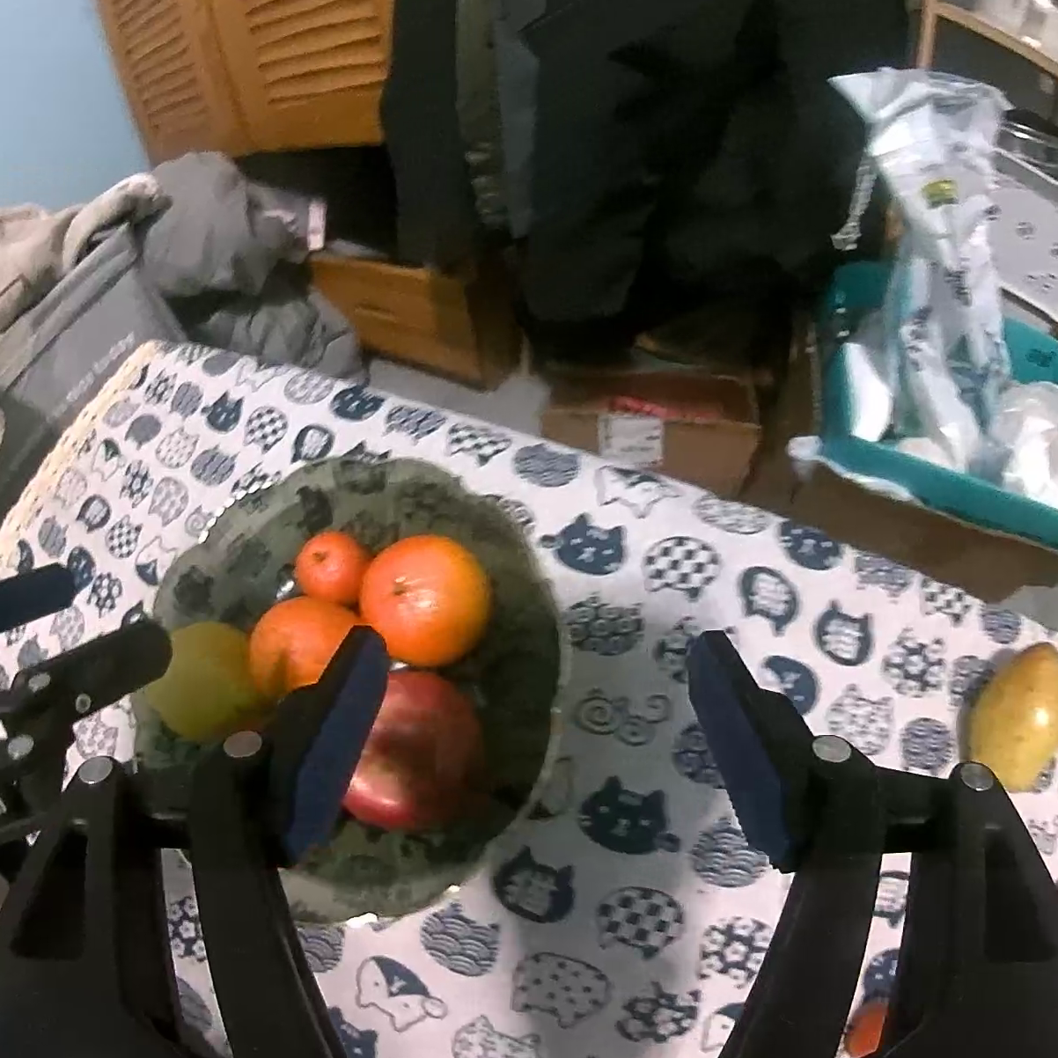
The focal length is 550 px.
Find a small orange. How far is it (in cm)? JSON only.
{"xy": [423, 598], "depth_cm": 24.2}
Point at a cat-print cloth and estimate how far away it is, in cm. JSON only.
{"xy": [609, 939], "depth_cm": 17.8}
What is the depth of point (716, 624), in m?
0.26
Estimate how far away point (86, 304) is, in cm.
37.6
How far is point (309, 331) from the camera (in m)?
0.81
